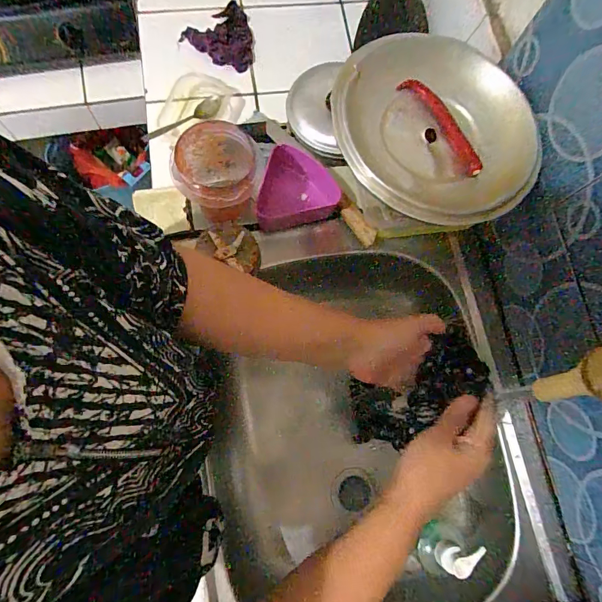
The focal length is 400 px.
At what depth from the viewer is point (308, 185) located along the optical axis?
54.9cm

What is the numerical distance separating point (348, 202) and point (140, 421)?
15.97 inches

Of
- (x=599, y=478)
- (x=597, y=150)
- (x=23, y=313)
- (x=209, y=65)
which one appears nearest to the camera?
(x=23, y=313)

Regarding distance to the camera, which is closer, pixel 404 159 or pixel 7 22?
pixel 404 159

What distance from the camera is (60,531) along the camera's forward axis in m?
0.186

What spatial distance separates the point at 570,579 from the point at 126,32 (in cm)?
125.0

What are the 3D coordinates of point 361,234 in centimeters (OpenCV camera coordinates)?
(8.4, -9.2, 55.3)

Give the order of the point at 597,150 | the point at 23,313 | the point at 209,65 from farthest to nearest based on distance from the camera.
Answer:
the point at 209,65 > the point at 597,150 > the point at 23,313

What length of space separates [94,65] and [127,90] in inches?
3.29

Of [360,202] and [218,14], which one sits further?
[218,14]

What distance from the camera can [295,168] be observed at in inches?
21.34

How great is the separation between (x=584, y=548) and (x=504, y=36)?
63.2cm

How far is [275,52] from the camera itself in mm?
843

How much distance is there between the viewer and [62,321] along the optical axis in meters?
0.209

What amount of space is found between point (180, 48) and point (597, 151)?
28.55 inches

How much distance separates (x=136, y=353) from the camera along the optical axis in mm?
253

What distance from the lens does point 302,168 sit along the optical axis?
0.541m

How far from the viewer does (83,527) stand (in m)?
0.198

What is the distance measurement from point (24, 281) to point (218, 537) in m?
0.237

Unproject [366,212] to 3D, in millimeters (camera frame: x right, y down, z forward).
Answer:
(91, -123, 550)

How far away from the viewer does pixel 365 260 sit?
0.565m

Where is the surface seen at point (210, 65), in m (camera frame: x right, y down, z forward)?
(-0.171, -0.442, 0.749)

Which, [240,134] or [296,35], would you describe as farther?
[296,35]
